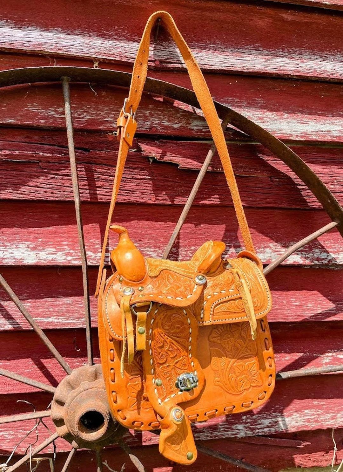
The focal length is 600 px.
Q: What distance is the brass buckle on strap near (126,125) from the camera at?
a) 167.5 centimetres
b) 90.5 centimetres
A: b
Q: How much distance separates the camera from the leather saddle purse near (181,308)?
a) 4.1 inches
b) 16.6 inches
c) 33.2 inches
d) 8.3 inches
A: c
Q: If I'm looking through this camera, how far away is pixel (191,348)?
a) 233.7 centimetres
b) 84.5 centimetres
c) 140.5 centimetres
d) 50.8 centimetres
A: b
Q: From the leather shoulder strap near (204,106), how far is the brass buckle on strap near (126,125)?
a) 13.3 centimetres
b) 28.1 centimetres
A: a
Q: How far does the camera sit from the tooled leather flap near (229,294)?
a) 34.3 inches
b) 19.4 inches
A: a
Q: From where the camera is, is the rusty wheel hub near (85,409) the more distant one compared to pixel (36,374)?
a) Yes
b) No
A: b
